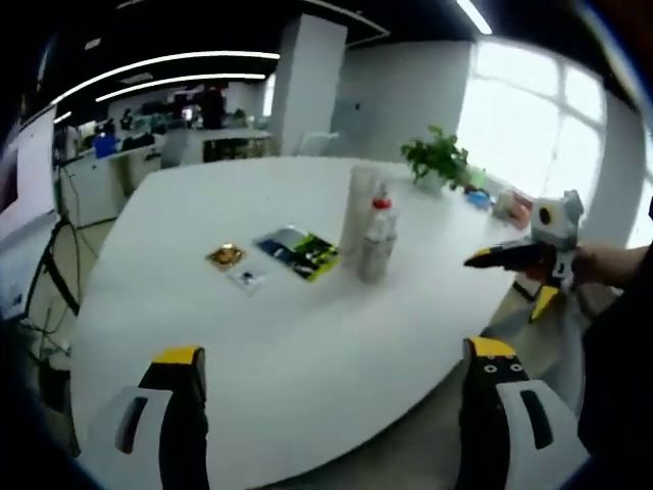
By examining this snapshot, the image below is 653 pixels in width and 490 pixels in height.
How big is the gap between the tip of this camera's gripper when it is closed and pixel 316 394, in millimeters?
146

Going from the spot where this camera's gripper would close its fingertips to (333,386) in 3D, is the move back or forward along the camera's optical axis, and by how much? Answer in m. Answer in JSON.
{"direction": "forward", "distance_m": 0.092}

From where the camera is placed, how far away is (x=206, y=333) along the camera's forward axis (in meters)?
0.241

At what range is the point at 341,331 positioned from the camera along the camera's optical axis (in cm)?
28.8

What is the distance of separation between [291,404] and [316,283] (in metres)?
0.207

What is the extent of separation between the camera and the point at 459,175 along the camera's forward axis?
35.29 inches

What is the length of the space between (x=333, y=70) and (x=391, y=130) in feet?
4.045

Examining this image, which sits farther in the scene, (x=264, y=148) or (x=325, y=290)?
(x=264, y=148)

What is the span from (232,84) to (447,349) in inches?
232.08

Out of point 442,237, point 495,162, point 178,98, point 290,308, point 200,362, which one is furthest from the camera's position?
point 178,98

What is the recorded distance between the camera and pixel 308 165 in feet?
3.355

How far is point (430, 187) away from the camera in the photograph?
1014mm

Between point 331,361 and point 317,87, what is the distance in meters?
3.205

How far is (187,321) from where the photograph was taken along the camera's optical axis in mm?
247

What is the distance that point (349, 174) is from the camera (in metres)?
1.004

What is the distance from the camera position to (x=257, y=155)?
10.347 ft

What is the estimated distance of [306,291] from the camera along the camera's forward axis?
344mm

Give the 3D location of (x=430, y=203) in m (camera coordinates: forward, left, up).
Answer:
(0.850, -0.421, 0.173)

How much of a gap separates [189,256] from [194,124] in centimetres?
468.4

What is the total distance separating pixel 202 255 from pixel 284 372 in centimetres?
27.4

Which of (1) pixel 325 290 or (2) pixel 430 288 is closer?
(1) pixel 325 290

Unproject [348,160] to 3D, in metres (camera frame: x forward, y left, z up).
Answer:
(1.311, -0.108, 0.531)

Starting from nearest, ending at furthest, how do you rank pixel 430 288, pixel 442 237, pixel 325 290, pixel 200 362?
1. pixel 200 362
2. pixel 325 290
3. pixel 430 288
4. pixel 442 237

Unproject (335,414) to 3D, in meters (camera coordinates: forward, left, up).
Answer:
(0.185, -0.004, -0.188)

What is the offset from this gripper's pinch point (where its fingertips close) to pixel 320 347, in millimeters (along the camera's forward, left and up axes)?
(137, 11, -84)

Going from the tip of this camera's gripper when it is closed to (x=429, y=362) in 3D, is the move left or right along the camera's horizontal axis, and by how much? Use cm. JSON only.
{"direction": "right", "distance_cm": 14.1}
